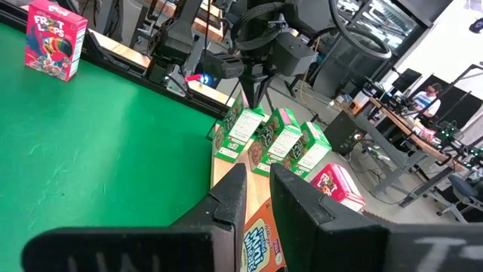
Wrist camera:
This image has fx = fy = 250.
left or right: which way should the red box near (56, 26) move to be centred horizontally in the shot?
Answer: Right.
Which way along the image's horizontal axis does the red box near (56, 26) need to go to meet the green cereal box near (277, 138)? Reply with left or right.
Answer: Right.
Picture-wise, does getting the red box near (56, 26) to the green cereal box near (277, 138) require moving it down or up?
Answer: Down.
